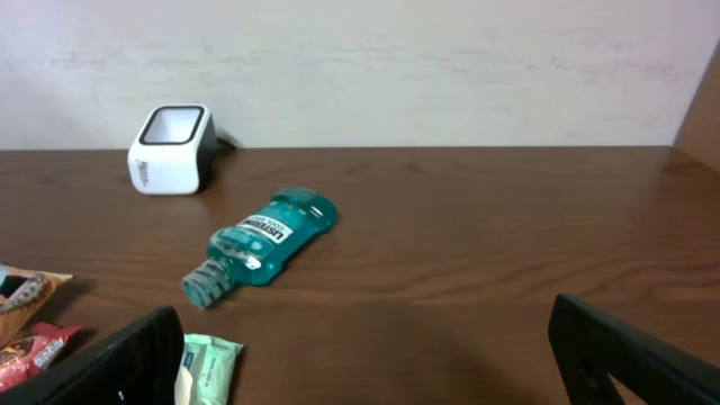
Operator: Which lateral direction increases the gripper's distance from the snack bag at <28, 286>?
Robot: right
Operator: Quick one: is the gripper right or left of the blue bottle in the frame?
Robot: right
